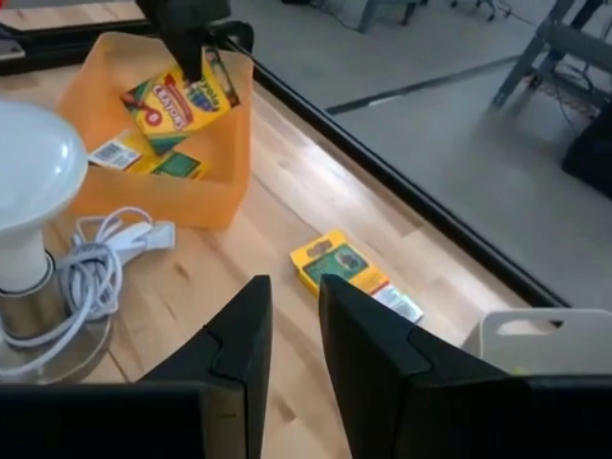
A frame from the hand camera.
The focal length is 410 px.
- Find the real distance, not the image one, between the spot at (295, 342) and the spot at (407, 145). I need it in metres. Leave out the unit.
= 2.06
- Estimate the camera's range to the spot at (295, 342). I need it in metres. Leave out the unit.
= 0.34
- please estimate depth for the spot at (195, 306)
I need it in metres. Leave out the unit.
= 0.34
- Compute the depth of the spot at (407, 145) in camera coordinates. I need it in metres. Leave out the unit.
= 2.26
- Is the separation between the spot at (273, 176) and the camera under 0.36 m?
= No
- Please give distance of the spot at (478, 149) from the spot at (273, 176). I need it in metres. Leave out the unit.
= 2.22
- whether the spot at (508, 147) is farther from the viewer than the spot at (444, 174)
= Yes
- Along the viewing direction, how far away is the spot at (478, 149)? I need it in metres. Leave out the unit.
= 2.42
